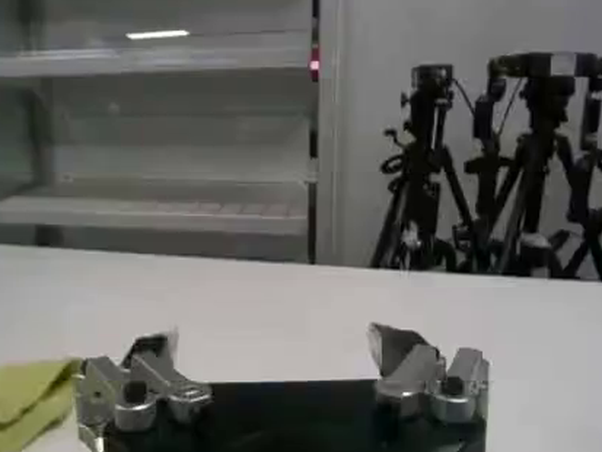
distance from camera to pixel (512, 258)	115.1cm
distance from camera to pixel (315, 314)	48.3cm
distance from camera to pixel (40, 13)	144.0cm
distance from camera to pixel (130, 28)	142.6cm
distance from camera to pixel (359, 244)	160.2cm
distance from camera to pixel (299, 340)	43.1cm
